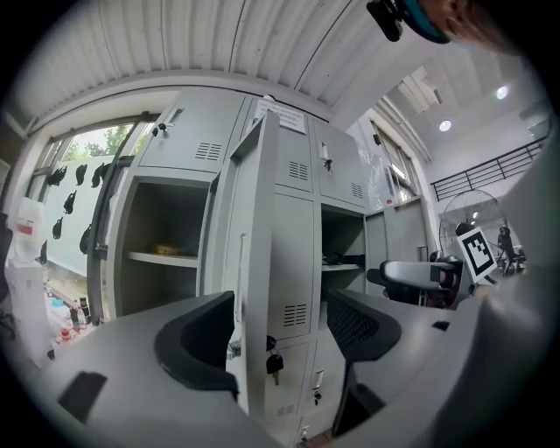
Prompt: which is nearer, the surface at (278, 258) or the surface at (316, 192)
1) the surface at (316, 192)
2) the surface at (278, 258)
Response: 2

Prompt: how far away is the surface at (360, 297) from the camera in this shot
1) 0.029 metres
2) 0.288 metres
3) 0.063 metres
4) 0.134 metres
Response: 3

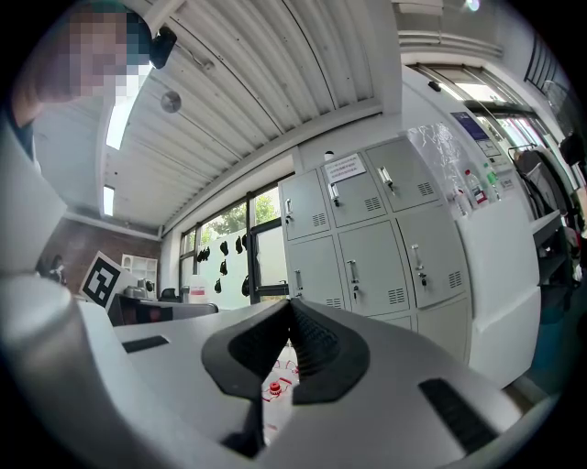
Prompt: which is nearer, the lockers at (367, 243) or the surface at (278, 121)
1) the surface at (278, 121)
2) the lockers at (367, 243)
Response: 2

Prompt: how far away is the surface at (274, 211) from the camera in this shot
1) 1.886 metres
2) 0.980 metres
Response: 1

